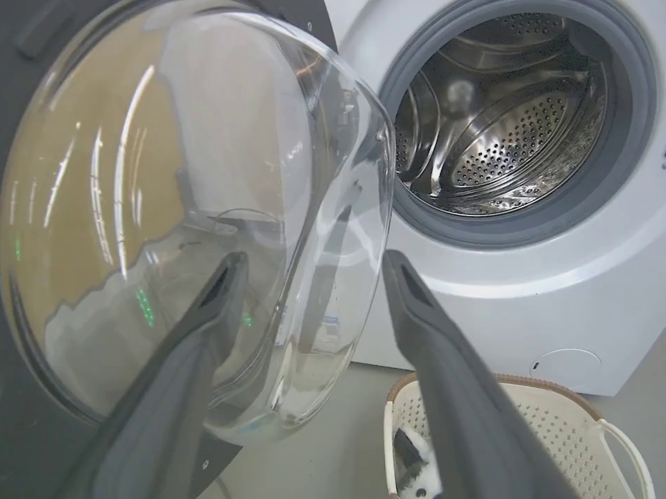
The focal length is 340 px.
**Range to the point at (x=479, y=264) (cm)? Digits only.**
53.9

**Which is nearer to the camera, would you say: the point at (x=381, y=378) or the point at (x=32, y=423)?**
point at (x=32, y=423)

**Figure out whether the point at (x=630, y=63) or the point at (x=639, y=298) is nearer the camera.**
point at (x=630, y=63)

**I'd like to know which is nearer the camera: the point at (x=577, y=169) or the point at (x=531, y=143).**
point at (x=577, y=169)

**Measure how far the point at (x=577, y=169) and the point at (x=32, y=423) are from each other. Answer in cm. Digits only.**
62.2

